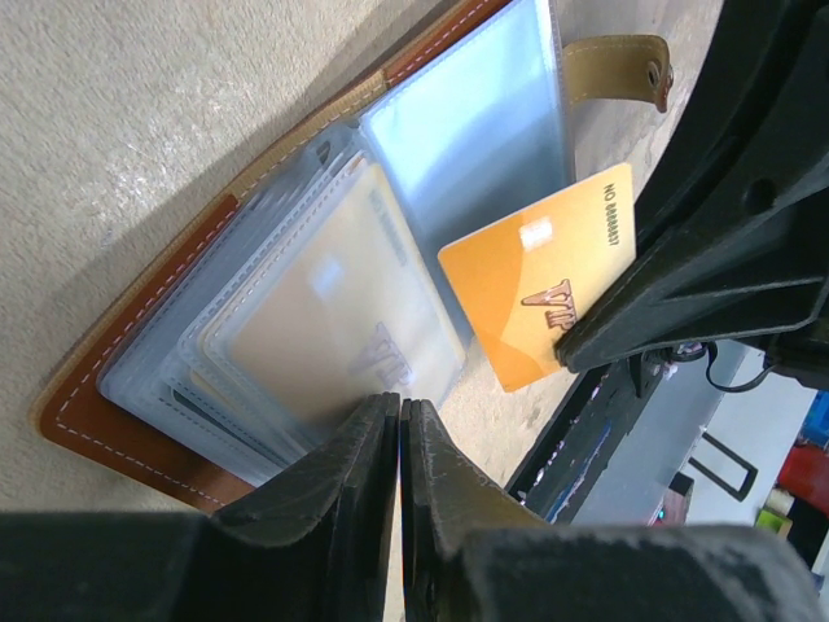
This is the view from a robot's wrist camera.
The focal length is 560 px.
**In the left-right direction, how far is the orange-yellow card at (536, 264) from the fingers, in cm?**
right by 4.0 cm

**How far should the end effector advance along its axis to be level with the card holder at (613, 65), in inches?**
around 3.7 in

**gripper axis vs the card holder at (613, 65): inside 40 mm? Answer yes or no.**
no

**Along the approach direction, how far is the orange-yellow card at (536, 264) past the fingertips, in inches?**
around 1.4 in

